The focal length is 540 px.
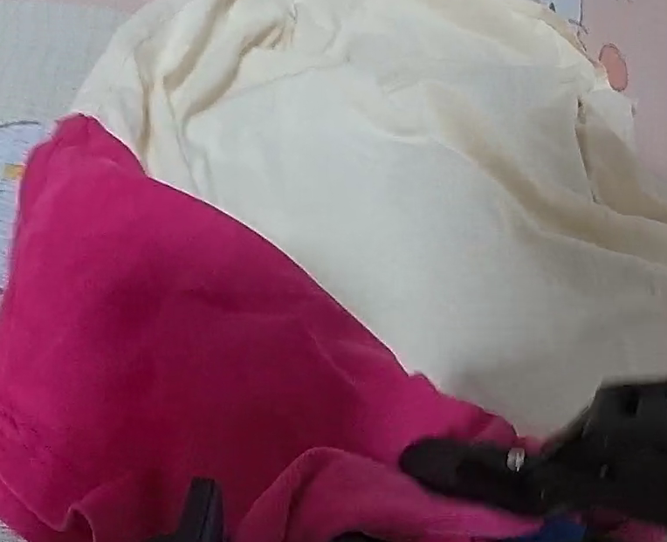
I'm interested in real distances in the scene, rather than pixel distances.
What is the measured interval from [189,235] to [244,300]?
0.025 meters

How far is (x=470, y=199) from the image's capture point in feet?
0.927

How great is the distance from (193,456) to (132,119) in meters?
0.144

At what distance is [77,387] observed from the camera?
130 mm

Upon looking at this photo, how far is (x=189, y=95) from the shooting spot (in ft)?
0.761

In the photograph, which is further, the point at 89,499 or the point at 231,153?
the point at 231,153

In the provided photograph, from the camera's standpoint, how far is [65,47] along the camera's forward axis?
0.236 m

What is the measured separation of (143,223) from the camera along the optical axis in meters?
0.149

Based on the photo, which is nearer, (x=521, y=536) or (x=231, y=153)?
(x=521, y=536)

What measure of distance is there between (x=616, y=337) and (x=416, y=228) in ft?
0.459

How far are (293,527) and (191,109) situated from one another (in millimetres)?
190

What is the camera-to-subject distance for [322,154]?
0.252 meters

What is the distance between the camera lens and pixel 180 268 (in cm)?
14.7

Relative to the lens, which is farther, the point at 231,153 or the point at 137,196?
the point at 231,153

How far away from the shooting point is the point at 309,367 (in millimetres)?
140

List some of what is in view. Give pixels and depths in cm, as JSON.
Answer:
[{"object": "crumpled cream garment", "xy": [406, 151], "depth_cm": 28.2}, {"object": "pink garment", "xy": [151, 353], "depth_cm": 13.8}]

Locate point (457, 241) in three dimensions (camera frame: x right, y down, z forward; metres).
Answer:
(0.060, -0.015, 0.259)

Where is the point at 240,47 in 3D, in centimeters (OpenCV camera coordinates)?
(-4.7, -12.2, 27.1)
